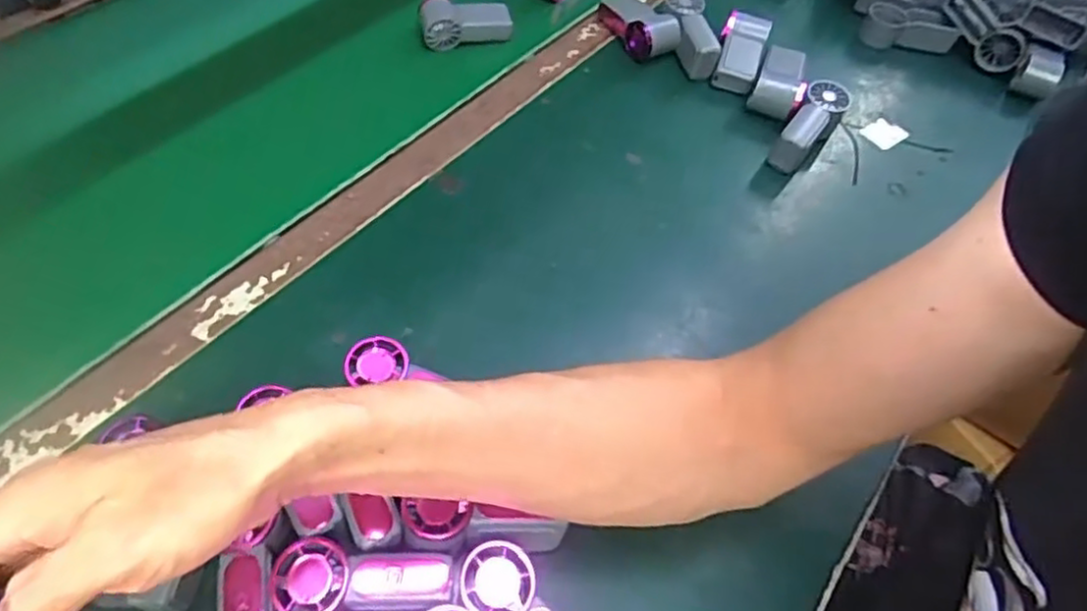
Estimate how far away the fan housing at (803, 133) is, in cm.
62.7
